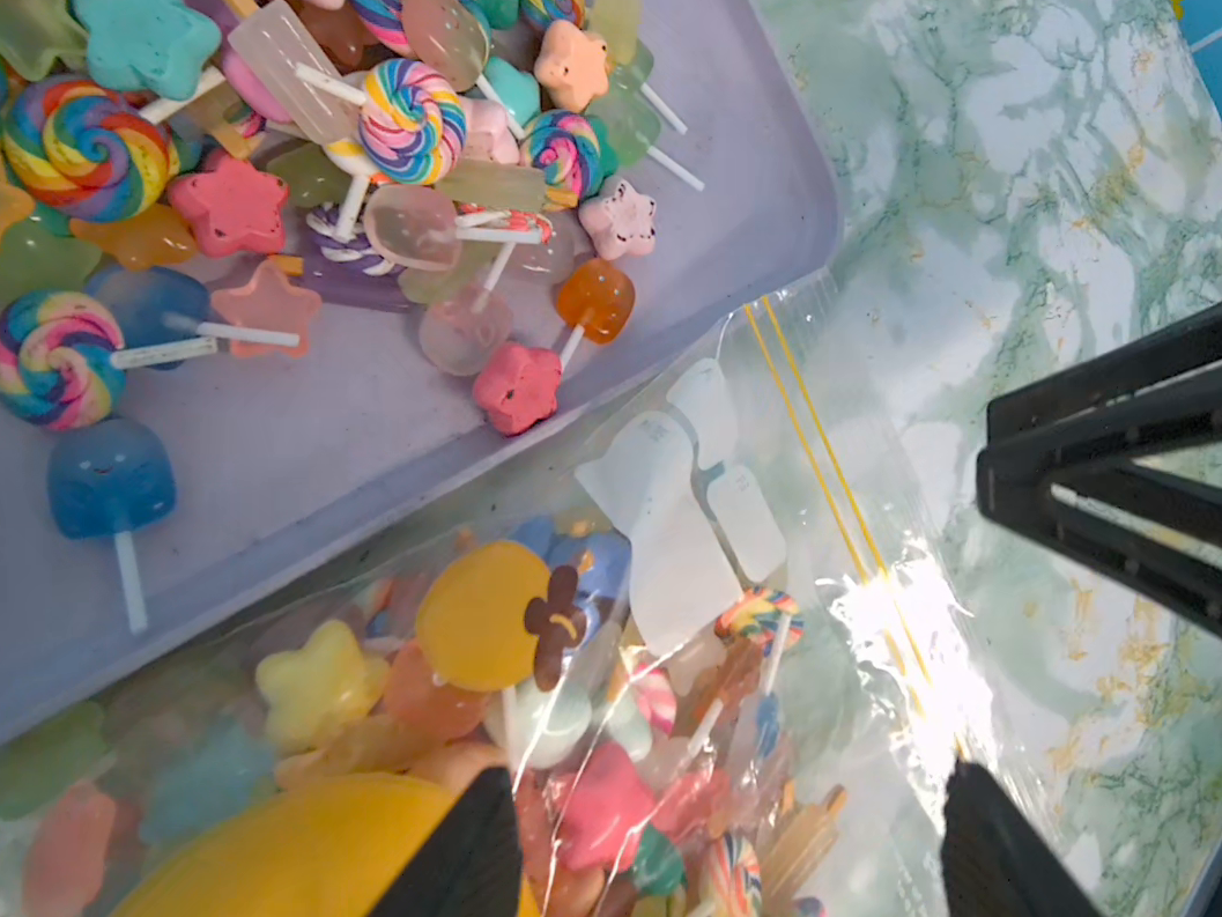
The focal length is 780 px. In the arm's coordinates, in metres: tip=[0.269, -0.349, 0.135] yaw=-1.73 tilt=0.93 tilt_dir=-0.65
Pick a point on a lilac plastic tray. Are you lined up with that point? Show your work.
Lilac plastic tray: pixel (346, 449)
Going straight down, the gripper lands at: (517, 743)
Error right in the picture ~ -0.034 m
Error up in the picture ~ 0.060 m
Picture right, in the arm's axes = (cos(yaw), sin(yaw)) = (cos(-1.73), sin(-1.73)) = (-0.159, -0.987)
Picture up, in the arm's axes = (-sin(yaw), cos(yaw)) = (0.987, -0.159)
Move = error right * picture right + error up * picture up = -0.034 * (-0.159, -0.987) + 0.060 * (0.987, -0.159) = (0.065, 0.024) m
Goal = tip + move = (0.269, -0.349) + (0.065, 0.024) = (0.334, -0.325) m
Length of the move = sqrt(0.065**2 + 0.024**2) = 0.069 m
Lined up (within 0.02 m)? 0.069 >= 0.02, so no
